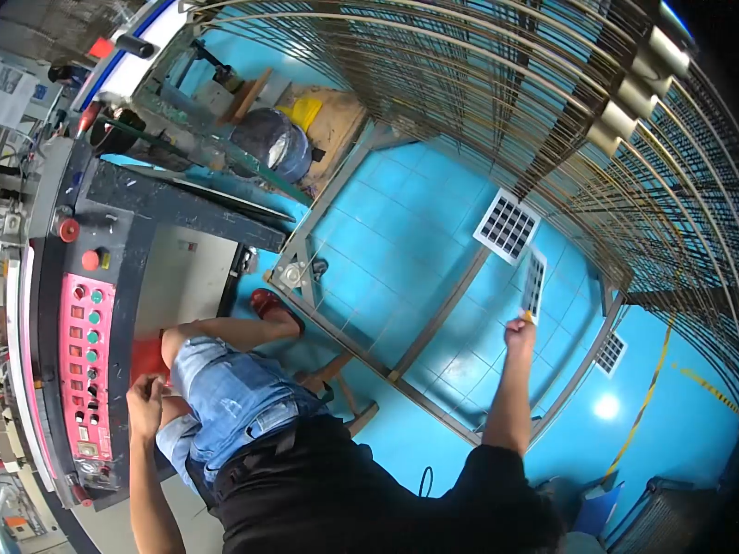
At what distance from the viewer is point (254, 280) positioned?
1.093 m

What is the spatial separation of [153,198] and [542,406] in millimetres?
1127

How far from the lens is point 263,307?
1045mm

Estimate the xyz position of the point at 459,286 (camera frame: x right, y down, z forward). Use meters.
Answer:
(0.258, 0.025, 0.778)

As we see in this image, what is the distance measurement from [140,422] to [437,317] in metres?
0.752

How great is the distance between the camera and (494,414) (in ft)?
1.415

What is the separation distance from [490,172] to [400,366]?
1.948ft

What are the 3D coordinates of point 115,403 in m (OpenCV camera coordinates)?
(-0.582, 0.296, 0.406)

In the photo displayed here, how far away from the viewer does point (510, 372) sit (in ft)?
1.611

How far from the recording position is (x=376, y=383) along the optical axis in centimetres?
101.2

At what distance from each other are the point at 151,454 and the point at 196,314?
2.151 feet

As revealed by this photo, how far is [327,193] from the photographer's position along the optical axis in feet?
2.902

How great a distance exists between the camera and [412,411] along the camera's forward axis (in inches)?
39.59

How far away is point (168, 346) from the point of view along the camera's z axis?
55.7cm

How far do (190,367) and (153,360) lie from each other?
1.447ft

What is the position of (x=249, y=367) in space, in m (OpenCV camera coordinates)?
(-0.201, 0.153, 0.431)

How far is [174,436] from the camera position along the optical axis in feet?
1.486
